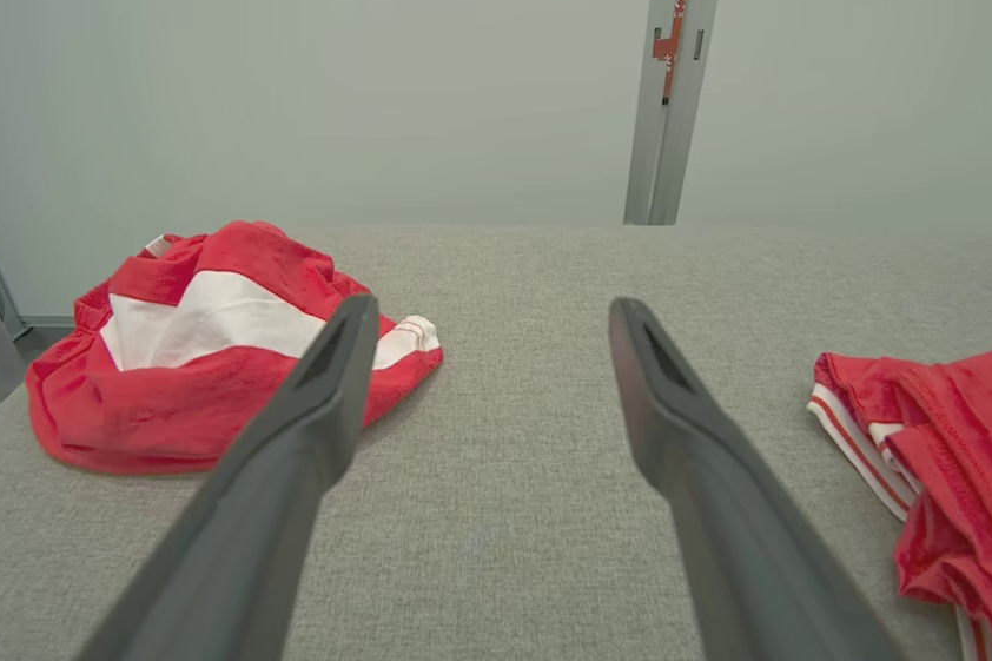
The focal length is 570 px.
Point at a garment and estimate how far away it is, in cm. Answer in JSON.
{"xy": [153, 383], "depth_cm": 23.9}
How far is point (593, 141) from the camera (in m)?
0.767
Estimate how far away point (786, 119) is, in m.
0.749
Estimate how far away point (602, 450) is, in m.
0.265
